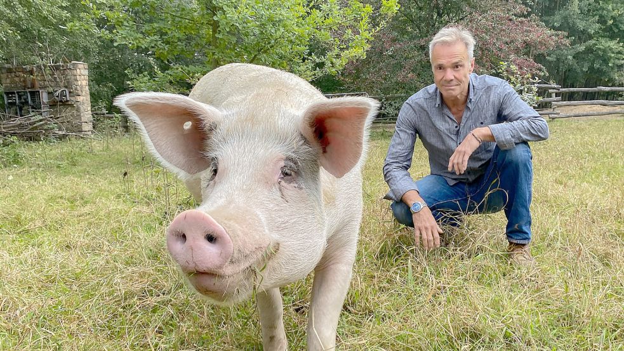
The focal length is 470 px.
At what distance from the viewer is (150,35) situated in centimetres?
665

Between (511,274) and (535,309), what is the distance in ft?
1.46

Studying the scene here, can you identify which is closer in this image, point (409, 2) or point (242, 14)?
point (242, 14)

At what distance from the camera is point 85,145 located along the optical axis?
975 cm

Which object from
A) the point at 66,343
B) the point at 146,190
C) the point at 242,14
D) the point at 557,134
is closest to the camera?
the point at 66,343

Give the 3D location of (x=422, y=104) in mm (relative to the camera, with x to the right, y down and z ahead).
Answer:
(770, -496, 3260)

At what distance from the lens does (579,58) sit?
25.6m

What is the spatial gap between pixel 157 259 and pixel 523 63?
962 centimetres

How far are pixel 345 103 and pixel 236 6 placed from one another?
192 inches

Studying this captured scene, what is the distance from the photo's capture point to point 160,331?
8.01ft

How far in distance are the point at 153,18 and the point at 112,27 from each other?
1532 centimetres

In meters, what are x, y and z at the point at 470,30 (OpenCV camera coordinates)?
(3.37, -3.07, 9.92)

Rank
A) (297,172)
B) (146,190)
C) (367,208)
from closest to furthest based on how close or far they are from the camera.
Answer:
1. (297,172)
2. (367,208)
3. (146,190)

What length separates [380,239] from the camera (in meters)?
3.26

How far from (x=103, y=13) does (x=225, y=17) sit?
183 cm

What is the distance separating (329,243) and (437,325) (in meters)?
0.63

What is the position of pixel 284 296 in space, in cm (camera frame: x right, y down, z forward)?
(-16, 71, 276)

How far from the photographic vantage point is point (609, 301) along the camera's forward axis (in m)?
2.27

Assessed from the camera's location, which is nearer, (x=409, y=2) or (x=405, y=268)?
(x=405, y=268)

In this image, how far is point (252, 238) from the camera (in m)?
1.47

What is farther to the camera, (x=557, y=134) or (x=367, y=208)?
(x=557, y=134)

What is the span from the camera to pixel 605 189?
450 cm

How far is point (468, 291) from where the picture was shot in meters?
2.45
